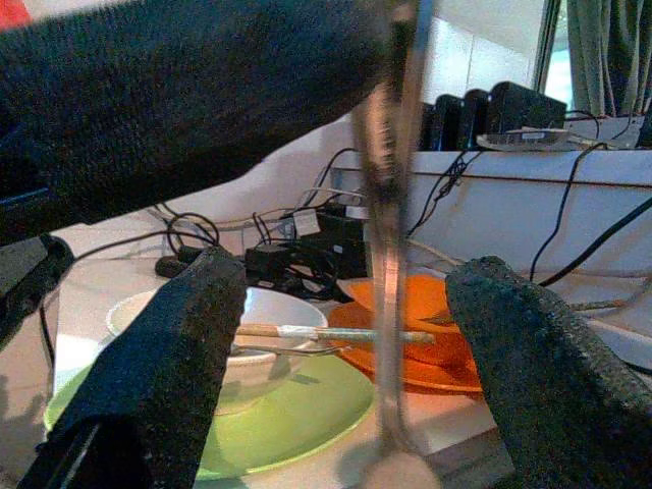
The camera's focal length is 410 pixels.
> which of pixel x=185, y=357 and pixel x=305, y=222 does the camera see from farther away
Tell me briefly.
The farther one is pixel x=305, y=222.
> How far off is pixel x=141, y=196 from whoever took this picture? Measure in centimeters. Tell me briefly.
The depth is 6.1 cm.
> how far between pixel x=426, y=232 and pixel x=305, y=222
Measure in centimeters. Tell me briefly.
21.2 cm
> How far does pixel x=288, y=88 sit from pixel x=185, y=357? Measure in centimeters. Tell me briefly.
I'd say 4.5 cm.
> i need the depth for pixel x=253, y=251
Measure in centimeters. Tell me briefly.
Roughly 57.0 cm from the viewpoint.
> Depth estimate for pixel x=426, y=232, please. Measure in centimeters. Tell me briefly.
Around 69.2 cm.
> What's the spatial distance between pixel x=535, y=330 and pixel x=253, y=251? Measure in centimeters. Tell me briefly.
Estimated: 51.8 cm.
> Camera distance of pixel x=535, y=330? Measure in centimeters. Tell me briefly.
I'd say 7.0 cm.
